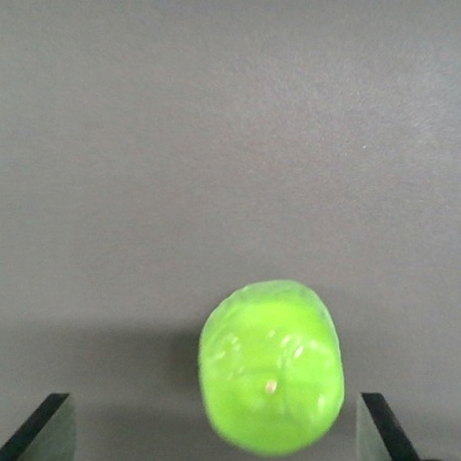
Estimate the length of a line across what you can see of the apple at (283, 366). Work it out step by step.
Actual size ≈ 5.9 cm
Edges: (199, 379), (340, 359)
Size in the image = sqrt((340 - 199)^2 + (379 - 359)^2) = 142 px
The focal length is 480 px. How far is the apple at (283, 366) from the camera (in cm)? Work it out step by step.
Distance = focal length * actual size / size in the image = 480 * 5.9 / 142 = 19.9 cm
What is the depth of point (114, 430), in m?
0.258
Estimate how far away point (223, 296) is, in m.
0.252
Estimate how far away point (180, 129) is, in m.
0.252
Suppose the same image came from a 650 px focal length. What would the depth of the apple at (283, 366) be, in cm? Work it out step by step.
Distance = focal length * actual size / size in the image = 650 * 5.9 / 142 = 27.0 cm
